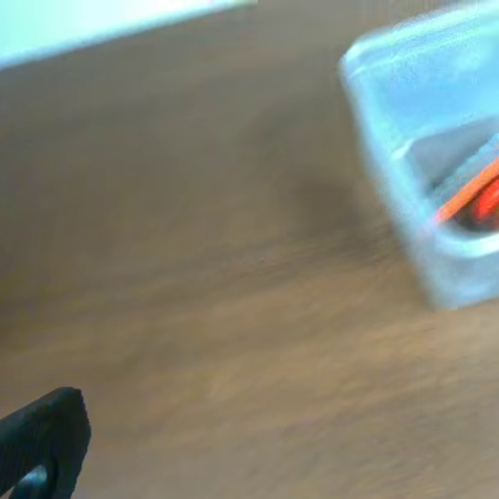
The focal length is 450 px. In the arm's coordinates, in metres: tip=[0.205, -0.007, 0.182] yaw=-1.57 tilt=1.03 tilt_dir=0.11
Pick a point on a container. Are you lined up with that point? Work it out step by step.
Container: pixel (415, 208)
Where the gripper would land if it went straight down: (358, 489)
Error right in the picture ≈ 0.045 m
Error up in the picture ≈ 0.138 m
Picture right, in the arm's axes = (cos(yaw), sin(yaw)) = (cos(-1.57), sin(-1.57)) = (0.001, -1.000)
Picture up, in the arm's axes = (-sin(yaw), cos(yaw)) = (1.000, 0.001)
Move = error right × picture right + error up × picture up = 0.045 × (0.001, -1.000) + 0.138 × (1.000, 0.001) = (0.138, -0.045) m
Target = tip + move = (0.205, -0.007) + (0.138, -0.045) = (0.343, -0.052) m
Distance to move = √(0.138² + (-0.045)²) = 0.145 m
Lined up (within 0.02 m)? 0.145 ≥ 0.02, so no
